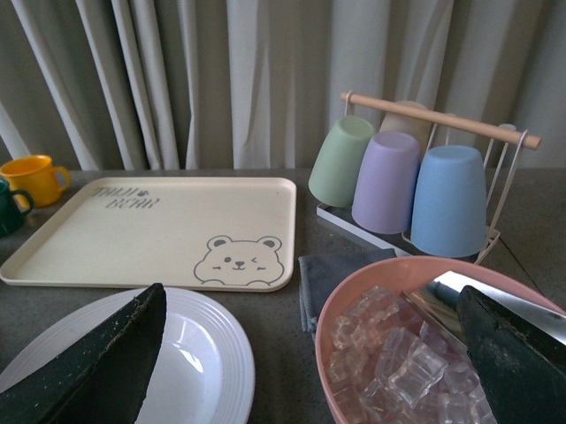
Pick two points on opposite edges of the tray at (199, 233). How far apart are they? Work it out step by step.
True size ~ 38.3 cm
Opposite edges: (36, 232), (294, 234)
Size in pixels = sqrt((294 - 36)**2 + (234 - 232)**2) = 258 px
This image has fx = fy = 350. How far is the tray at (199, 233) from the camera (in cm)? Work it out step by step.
Distance = focal length * true size / size in pixels = 350 * 38.3 / 258 = 52.0 cm
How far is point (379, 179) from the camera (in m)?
0.39
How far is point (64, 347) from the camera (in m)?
0.33
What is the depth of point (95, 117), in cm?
66.9
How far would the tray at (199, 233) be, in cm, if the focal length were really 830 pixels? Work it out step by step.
Distance = focal length * true size / size in pixels = 830 * 38.3 / 258 = 123.2 cm
